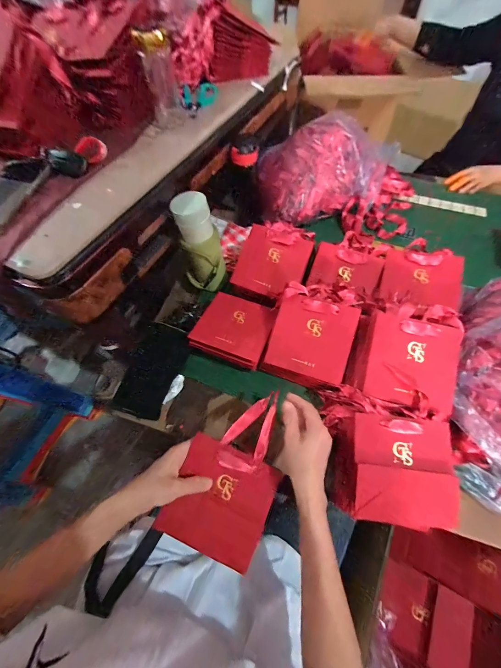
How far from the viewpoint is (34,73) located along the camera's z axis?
439 millimetres

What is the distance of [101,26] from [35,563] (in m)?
0.83

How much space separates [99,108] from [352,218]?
0.63 m

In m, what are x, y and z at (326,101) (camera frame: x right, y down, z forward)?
(0.256, -0.786, 0.907)

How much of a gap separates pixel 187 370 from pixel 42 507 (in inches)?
37.45

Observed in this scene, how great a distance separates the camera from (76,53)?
492 millimetres

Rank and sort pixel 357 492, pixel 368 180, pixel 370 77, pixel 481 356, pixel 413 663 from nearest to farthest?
pixel 357 492 → pixel 481 356 → pixel 413 663 → pixel 368 180 → pixel 370 77

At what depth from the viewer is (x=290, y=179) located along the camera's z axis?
65.1 cm

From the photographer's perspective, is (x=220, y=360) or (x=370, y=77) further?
(x=370, y=77)

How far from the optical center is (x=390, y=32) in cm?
90.1

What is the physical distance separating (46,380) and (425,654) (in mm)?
1161

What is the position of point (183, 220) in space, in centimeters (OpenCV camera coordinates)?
(-12.0, -20.3, 48.0)

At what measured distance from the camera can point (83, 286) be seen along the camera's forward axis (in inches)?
16.14

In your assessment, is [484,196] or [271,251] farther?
[484,196]

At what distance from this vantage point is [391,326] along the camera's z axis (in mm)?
440

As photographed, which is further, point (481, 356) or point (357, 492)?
point (481, 356)

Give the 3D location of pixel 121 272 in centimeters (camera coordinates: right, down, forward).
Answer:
(-22.2, -10.6, 46.2)

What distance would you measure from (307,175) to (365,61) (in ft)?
2.23

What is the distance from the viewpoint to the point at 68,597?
0.38 m

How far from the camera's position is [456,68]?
890 mm

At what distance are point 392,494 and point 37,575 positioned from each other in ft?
1.48

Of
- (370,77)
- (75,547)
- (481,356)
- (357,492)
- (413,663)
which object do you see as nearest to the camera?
(75,547)

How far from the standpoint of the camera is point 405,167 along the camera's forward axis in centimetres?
108.2
